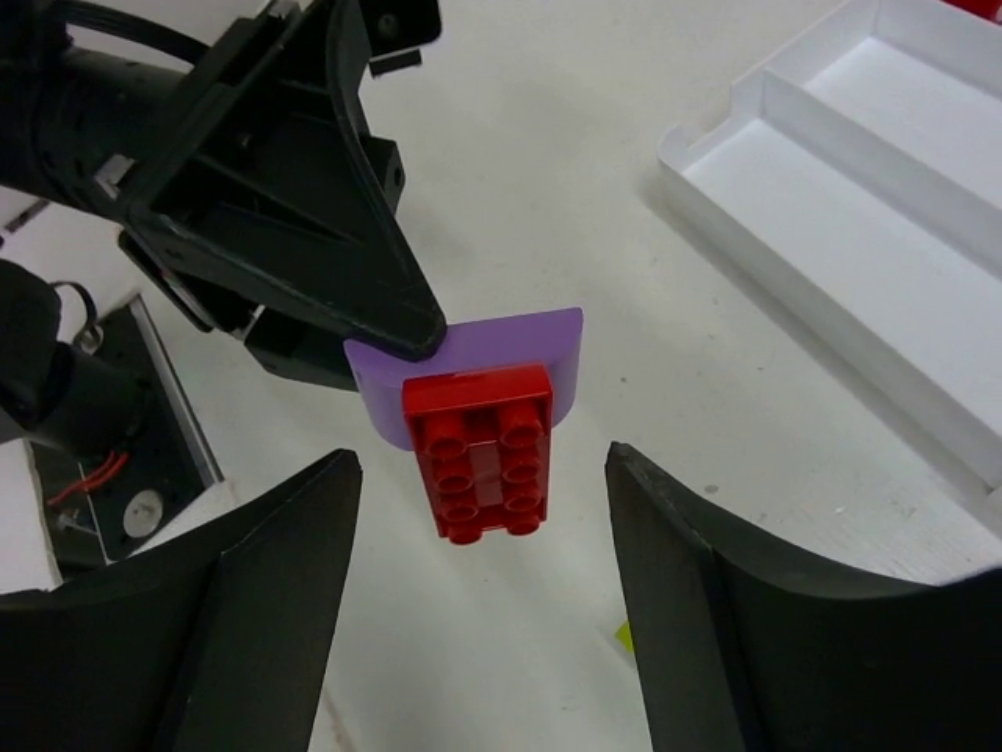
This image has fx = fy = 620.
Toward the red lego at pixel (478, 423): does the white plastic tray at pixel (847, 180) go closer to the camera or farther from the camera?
closer
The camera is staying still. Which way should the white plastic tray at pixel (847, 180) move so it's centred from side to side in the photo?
left
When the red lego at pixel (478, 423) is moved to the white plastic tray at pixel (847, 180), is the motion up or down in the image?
up
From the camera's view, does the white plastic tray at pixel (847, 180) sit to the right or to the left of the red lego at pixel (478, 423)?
right
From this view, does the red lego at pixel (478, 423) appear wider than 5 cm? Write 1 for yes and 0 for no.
0
